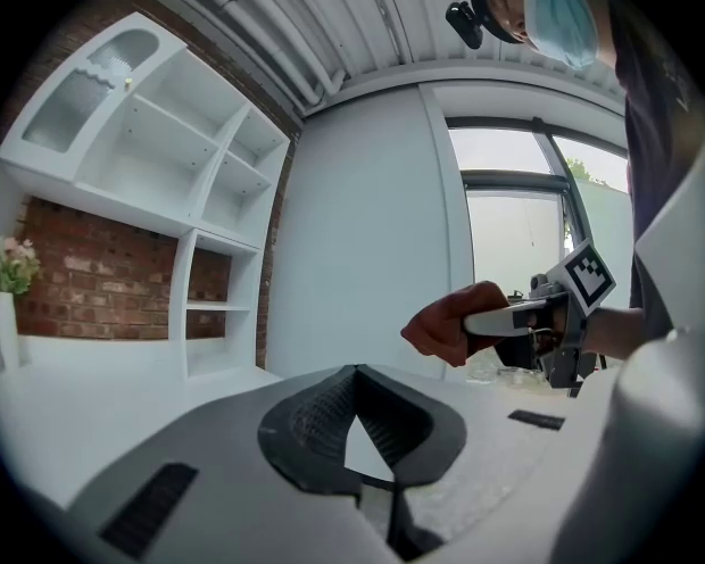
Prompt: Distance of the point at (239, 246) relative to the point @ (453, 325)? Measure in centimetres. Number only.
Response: 73.0

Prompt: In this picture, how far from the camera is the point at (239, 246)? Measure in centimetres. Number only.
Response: 60.2

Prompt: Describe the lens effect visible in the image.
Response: Strong fisheye distortion with dark corners

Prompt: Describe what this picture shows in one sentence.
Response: A fisheye view over a dark gripper shows a white shelving unit against a brick wall, with a masked person at the right holding a device that has a black-and-white marker on it.

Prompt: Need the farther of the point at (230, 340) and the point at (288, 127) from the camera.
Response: point at (288, 127)

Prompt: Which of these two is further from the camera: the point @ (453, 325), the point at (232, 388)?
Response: point at (232, 388)

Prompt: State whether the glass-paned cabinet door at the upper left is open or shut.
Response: Open

